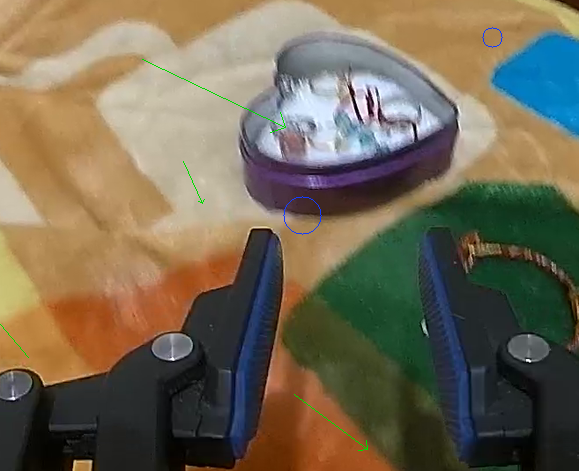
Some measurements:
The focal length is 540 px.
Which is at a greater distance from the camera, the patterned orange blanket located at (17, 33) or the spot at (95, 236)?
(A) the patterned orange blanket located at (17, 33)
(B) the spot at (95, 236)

A

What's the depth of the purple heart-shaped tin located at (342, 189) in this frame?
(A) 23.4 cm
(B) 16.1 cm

A

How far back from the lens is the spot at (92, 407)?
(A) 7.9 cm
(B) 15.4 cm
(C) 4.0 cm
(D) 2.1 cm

A

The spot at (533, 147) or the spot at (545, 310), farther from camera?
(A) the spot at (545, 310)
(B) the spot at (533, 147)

B

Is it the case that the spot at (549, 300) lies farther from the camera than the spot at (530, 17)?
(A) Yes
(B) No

B

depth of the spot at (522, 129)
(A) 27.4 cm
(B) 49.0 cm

A

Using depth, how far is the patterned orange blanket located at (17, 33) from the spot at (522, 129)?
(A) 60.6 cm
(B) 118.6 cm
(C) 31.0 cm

C

